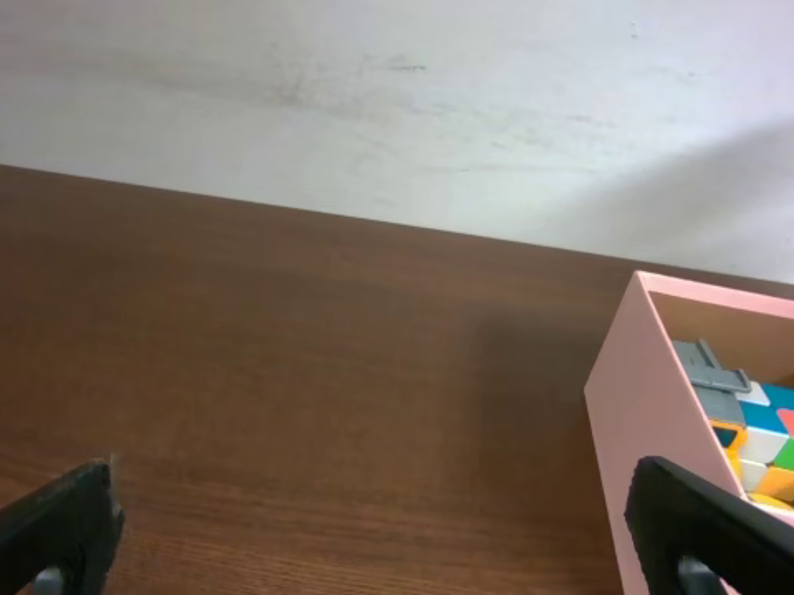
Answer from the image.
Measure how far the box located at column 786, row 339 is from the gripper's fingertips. 36.4 cm
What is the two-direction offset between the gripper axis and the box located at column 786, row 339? right 26.5 cm, down 10.3 cm
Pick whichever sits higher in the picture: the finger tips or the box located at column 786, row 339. the box located at column 786, row 339
